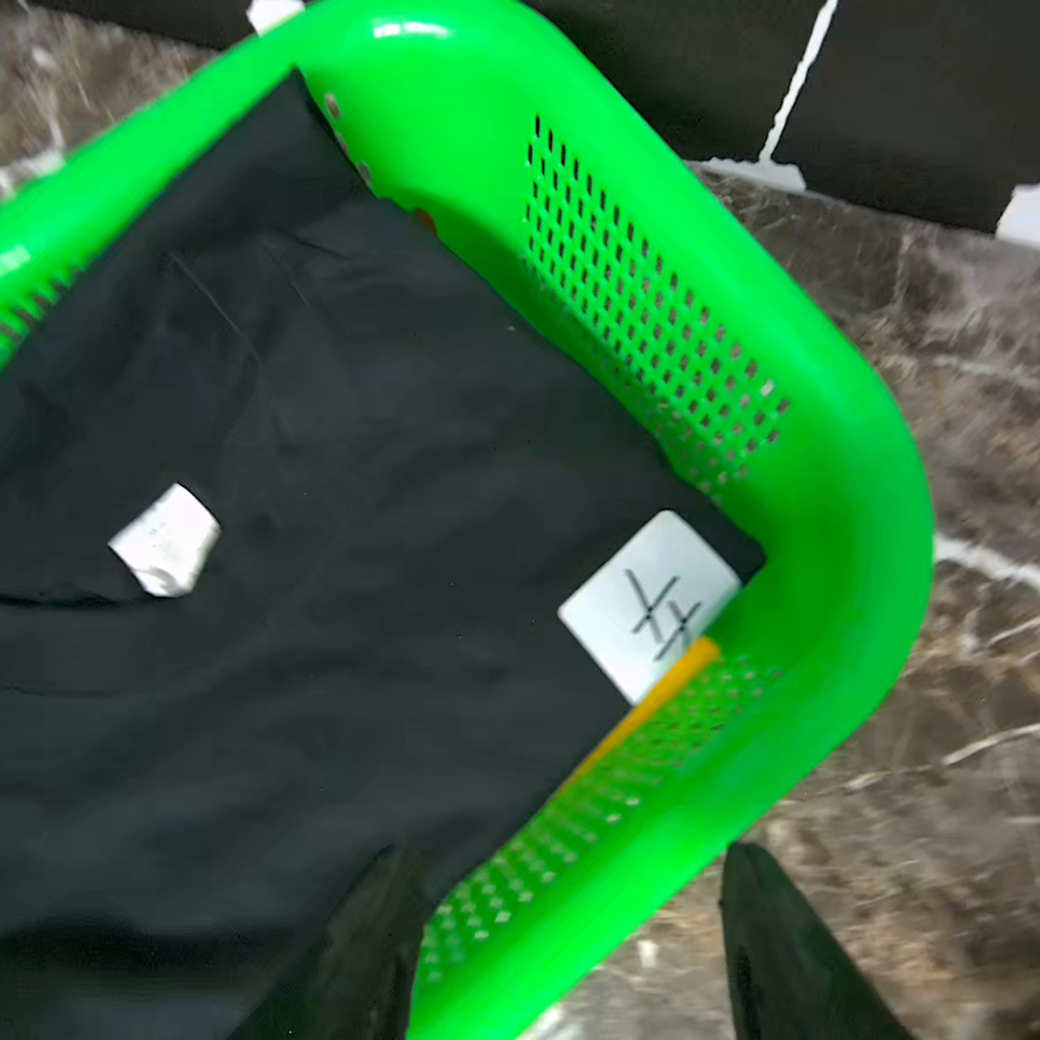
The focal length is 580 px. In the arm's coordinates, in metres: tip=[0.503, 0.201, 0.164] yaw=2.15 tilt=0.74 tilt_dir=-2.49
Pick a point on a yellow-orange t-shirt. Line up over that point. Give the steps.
Yellow-orange t-shirt: at (647, 704)
Going straight down, the gripper lands at: (583, 797)
Offset right in the image ≈ 0.019 m
Offset up in the image ≈ 0.024 m
Image right, in the arm's axes = (cos(yaw), sin(yaw)) = (cos(2.15), sin(2.15)) = (-0.547, 0.837)
Image up, in the arm's axes = (-sin(yaw), cos(yaw)) = (-0.837, -0.547)
Move = offset right × image right + offset up × image up = 0.019 × (-0.547, 0.837) + 0.024 × (-0.837, -0.547) = (-0.030, 0.003) m
Goal = tip + move = (0.503, 0.201) + (-0.030, 0.003) = (0.473, 0.204) m
Distance to move = √((-0.030)² + 0.003²) = 0.030 m
Lined up already (within 0.02 m)? 0.030 ≥ 0.02, so no
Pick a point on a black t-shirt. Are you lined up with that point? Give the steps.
Black t-shirt: at (279, 673)
Going straight down, the gripper lands at: (583, 797)
Offset right in the image ≈ -0.098 m
Offset up in the image ≈ 0.032 m
Image right, in the arm's axes = (cos(yaw), sin(yaw)) = (cos(2.15), sin(2.15)) = (-0.547, 0.837)
Image up, in the arm's axes = (-sin(yaw), cos(yaw)) = (-0.837, -0.547)
Move = offset right × image right + offset up × image up = -0.098 × (-0.547, 0.837) + 0.032 × (-0.837, -0.547) = (0.027, -0.100) m
Goal = tip + move = (0.503, 0.201) + (0.027, -0.100) = (0.530, 0.101) m
Distance to move = √(0.027² + (-0.100)²) = 0.104 m
Lined up (within 0.02 m)? 0.104 ≥ 0.02, so no
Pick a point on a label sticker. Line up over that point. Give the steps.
Label sticker: at (647, 604)
Going straight down, the gripper lands at: (583, 797)
Offset right in the image ≈ 0.020 m
Offset up in the image ≈ 0.050 m
Image right, in the arm's axes = (cos(yaw), sin(yaw)) = (cos(2.15), sin(2.15)) = (-0.547, 0.837)
Image up, in the arm's axes = (-sin(yaw), cos(yaw)) = (-0.837, -0.547)
Move = offset right × image right + offset up × image up = 0.020 × (-0.547, 0.837) + 0.050 × (-0.837, -0.547) = (-0.053, -0.011) m
Goal = tip + move = (0.503, 0.201) + (-0.053, -0.011) = (0.450, 0.190) m
Distance to move = √((-0.053)² + (-0.011)²) = 0.054 m
Lined up already (within 0.02 m)? 0.054 ≥ 0.02, so no
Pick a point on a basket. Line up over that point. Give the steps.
Basket: at (864, 452)
Going straight down, the gripper lands at: (583, 797)
Offset right in the image ≈ 0.076 m
Offset up in the image ≈ 0.084 m
Image right, in the arm's axes = (cos(yaw), sin(yaw)) = (cos(2.15), sin(2.15)) = (-0.547, 0.837)
Image up, in the arm's axes = (-sin(yaw), cos(yaw)) = (-0.837, -0.547)
Move = offset right × image right + offset up × image up = 0.076 × (-0.547, 0.837) + 0.084 × (-0.837, -0.547) = (-0.112, 0.018) m
Goal = tip + move = (0.503, 0.201) + (-0.112, 0.018) = (0.391, 0.219) m
Distance to move = √((-0.112)² + 0.018²) = 0.113 m
Lined up already (within 0.02 m)? 0.113 ≥ 0.02, so no
